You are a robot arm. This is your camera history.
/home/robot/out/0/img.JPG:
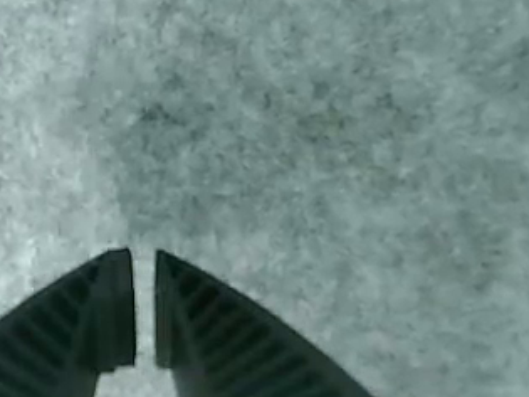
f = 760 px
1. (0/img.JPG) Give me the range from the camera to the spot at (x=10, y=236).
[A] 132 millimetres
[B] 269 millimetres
A
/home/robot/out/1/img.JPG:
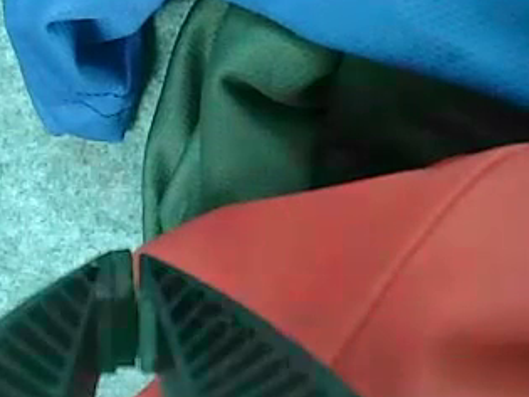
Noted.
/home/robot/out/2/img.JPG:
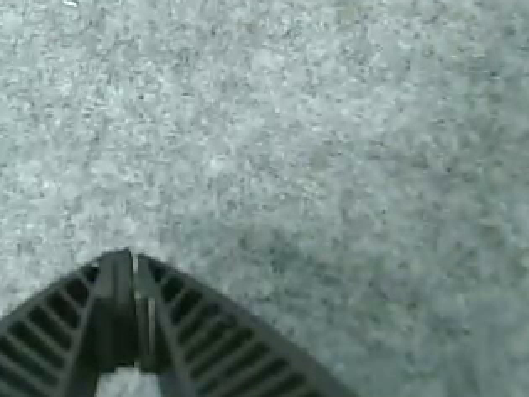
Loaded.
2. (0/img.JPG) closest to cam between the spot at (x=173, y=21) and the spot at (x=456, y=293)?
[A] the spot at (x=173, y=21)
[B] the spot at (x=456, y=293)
A
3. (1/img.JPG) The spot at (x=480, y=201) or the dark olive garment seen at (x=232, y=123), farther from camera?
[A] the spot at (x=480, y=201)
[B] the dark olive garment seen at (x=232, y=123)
B
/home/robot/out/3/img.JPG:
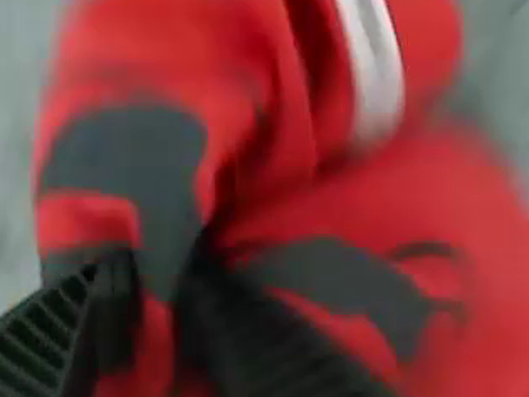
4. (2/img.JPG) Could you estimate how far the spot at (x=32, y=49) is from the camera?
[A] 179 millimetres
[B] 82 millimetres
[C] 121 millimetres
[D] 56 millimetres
A
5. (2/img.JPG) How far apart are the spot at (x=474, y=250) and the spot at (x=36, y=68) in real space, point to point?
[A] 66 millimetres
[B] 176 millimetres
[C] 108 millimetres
C
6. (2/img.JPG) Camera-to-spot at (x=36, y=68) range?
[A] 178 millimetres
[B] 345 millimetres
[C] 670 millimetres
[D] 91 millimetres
A
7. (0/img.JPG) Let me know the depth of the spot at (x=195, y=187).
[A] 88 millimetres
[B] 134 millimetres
B
